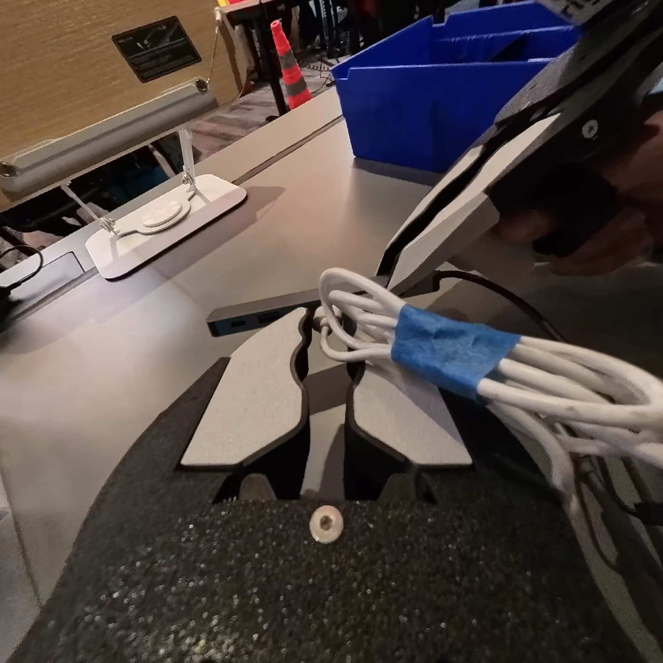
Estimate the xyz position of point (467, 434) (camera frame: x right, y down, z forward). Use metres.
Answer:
(0.034, 0.026, 0.069)

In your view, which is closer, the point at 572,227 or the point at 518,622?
the point at 518,622

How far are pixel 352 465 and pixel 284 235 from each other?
26.6cm

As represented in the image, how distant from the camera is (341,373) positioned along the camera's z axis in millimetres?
207

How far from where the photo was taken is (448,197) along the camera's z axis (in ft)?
0.554

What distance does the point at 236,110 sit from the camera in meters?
3.268

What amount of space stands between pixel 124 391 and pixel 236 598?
0.259 m

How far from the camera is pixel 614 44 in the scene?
0.109m

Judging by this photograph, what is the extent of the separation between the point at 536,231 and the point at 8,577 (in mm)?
359

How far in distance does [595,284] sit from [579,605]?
0.241 metres

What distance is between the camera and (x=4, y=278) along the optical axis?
41.7 cm

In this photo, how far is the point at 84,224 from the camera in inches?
57.55

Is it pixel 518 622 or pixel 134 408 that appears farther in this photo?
pixel 134 408

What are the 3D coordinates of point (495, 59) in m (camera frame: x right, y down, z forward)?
(0.186, -0.309, 0.317)

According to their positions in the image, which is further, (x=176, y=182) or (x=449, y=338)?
(x=176, y=182)

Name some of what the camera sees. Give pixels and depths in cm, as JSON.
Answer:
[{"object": "blue bin", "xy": [430, 107], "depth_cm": 29.0}]

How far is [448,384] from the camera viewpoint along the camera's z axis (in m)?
0.060

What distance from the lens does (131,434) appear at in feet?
0.701
